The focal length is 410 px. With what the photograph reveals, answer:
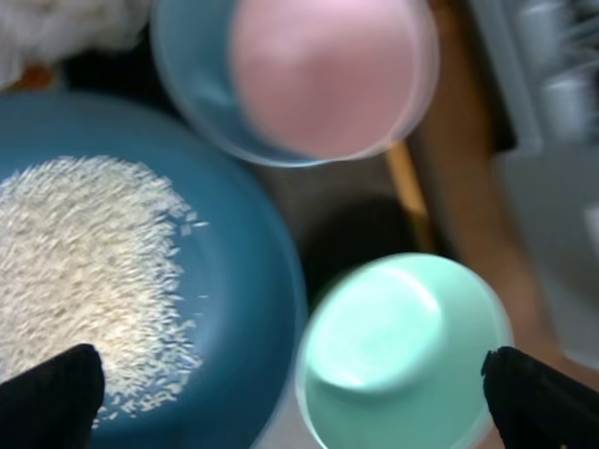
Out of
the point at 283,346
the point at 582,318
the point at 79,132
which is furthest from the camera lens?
the point at 582,318

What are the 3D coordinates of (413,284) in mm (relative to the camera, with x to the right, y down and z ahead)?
(72, 38, 258)

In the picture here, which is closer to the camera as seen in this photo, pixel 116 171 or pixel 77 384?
pixel 77 384

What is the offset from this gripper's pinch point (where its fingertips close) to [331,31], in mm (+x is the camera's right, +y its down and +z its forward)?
(14, -106, 57)

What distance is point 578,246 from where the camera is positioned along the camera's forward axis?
0.787 ft

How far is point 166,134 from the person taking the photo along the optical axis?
196 mm

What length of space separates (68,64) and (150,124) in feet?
0.198

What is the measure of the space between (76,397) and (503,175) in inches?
10.50

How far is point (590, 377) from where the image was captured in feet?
0.987

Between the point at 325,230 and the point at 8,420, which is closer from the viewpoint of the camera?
the point at 8,420

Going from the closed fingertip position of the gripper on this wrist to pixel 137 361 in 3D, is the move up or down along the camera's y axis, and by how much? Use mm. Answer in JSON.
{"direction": "down", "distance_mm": 41}

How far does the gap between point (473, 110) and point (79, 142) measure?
0.229 meters

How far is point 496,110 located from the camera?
0.262 meters

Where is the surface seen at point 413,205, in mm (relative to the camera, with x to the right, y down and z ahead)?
(71, -12, 254)

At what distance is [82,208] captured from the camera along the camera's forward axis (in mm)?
203

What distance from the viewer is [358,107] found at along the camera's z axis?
0.506 ft

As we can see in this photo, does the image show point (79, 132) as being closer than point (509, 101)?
Yes

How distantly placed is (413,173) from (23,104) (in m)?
0.205

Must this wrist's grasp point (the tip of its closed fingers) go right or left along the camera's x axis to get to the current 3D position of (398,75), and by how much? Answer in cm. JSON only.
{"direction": "right", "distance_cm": 3.9}

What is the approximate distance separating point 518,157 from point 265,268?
169mm

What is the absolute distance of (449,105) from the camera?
0.255 meters

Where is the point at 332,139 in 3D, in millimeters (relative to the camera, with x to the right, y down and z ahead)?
(12, -32, 154)

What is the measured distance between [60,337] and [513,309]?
28.0 cm

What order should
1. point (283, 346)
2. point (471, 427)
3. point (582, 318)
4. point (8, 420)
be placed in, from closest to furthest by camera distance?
point (8, 420) < point (283, 346) < point (471, 427) < point (582, 318)

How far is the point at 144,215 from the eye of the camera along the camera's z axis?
0.211 meters

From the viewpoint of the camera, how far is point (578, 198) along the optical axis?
0.226 meters

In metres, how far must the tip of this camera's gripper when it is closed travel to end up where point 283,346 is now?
0.117
